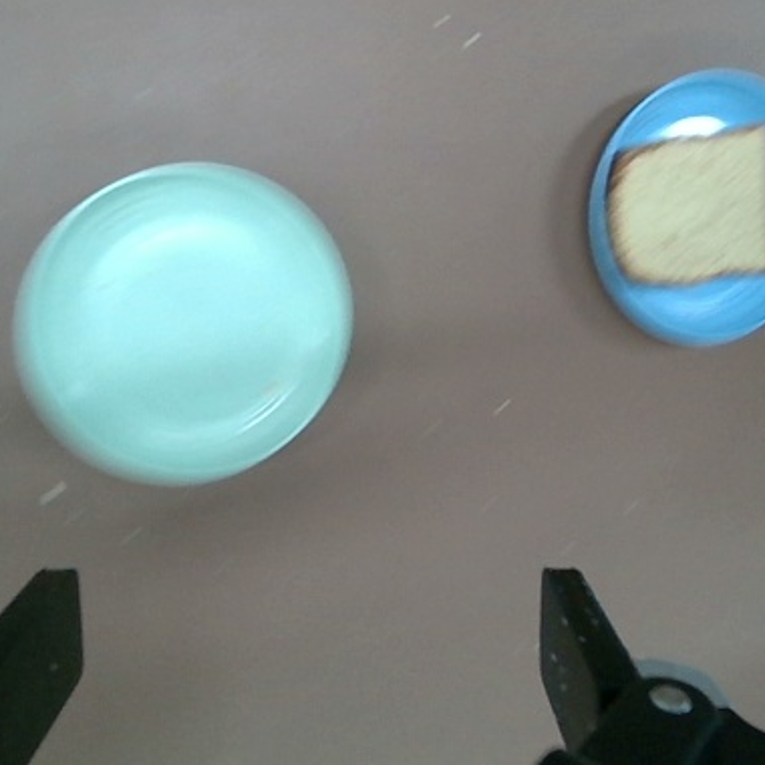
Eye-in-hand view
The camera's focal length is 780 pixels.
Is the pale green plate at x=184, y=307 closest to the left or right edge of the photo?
left

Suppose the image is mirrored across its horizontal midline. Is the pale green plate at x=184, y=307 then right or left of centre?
left

